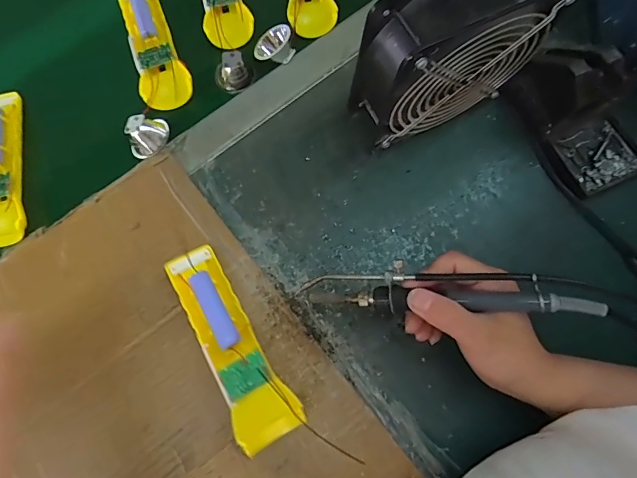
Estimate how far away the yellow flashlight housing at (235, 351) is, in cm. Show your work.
Edges: (173, 258), (277, 440)
Physical size: about 16.8 cm
Size in the image = sqrt((277 - 173)^2 + (440 - 258)^2) = 210 px
Focal length: about 430 px
Distance = focal length * physical size / size in the image = 430 * 16.8 / 210 = 34.4 cm
